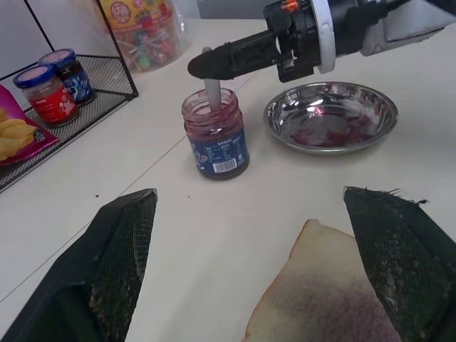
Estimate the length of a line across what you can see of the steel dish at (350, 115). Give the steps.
Physical span ~ 13.7 cm
Edge pixels: (267, 123), (398, 112)
Span in pixels = sqrt((398 - 267)**2 + (123 - 112)**2) = 131 px
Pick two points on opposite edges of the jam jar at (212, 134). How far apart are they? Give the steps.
Physical span ~ 5.5 cm
Edge pixels: (188, 138), (244, 129)
Span in pixels = sqrt((244 - 188)**2 + (138 - 129)**2) = 57 px
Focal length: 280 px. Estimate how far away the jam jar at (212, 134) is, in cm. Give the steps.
Distance from the camera = focal length * physical span / span in pixels = 280 * 5.5 / 57 = 27.0 cm
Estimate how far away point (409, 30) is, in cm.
19.6
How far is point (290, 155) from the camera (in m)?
0.312
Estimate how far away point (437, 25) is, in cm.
19.1
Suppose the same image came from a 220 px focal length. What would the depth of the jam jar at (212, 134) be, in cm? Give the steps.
Distance from the camera = focal length * physical span / span in pixels = 220 * 5.5 / 57 = 21.2 cm
